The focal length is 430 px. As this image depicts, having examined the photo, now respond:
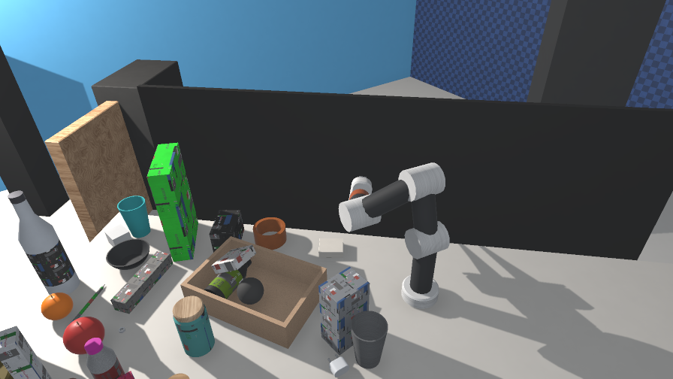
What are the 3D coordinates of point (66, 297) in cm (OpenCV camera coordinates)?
(-66.3, 26.5, 105.5)

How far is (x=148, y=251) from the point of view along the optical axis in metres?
1.205

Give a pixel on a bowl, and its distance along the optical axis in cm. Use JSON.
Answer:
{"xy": [128, 254], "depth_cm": 124.4}

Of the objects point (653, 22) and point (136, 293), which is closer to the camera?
point (136, 293)

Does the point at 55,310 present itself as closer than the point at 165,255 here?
Yes

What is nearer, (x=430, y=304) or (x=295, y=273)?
(x=430, y=304)

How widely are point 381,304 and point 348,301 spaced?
0.729 feet

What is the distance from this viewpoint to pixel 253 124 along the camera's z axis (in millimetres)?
1496

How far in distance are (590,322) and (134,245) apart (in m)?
1.229

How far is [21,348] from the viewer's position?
2.664 ft

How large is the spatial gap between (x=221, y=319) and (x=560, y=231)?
119.8cm

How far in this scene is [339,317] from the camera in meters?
0.896

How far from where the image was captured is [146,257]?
1.199 meters

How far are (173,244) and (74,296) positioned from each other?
0.275 meters

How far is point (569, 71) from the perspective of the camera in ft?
6.625

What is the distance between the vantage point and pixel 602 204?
1.449 m

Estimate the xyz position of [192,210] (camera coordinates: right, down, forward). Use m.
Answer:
(-0.435, 0.065, 1.301)

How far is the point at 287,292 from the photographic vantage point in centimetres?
111.8

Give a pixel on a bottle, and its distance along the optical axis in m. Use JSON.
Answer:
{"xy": [102, 360], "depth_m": 0.836}

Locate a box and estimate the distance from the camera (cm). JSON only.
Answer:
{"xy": [141, 283], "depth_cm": 110.7}
